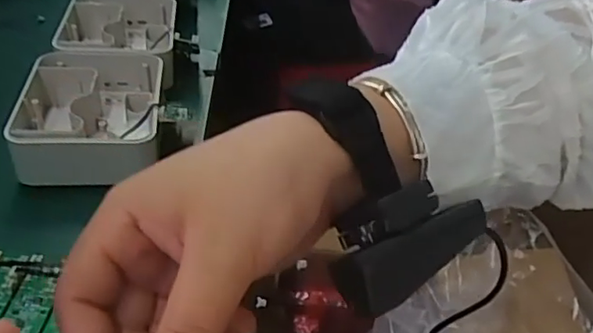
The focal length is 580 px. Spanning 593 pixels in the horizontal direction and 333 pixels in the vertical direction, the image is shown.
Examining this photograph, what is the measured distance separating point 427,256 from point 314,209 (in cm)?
5.6

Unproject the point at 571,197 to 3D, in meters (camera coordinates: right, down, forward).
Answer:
(0.165, 0.019, 0.341)

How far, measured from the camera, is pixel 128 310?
23.7cm

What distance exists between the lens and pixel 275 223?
0.723 ft

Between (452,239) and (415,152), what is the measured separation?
0.042 meters

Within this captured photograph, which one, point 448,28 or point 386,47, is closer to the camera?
point 448,28

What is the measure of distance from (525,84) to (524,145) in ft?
0.108

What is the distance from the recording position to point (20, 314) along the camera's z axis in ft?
1.071

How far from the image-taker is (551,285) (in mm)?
697

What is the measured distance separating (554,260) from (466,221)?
50.1cm

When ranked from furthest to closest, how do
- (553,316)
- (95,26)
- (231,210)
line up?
(553,316) > (95,26) > (231,210)

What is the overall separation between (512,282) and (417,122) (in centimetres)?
57.0

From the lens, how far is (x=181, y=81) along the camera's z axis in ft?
1.813

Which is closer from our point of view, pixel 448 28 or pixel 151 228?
pixel 151 228

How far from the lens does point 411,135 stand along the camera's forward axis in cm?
26.1

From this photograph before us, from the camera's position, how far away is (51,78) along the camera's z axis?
1.532 ft

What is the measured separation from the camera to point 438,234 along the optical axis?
248 millimetres

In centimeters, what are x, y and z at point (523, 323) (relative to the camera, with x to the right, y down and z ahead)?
(29.4, 20.3, 74.0)

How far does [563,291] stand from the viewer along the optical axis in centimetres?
68.3

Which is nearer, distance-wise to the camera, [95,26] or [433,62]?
[433,62]

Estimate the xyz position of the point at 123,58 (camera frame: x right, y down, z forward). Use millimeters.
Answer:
(-144, -91, 487)

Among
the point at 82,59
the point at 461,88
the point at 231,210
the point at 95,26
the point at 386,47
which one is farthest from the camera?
the point at 386,47
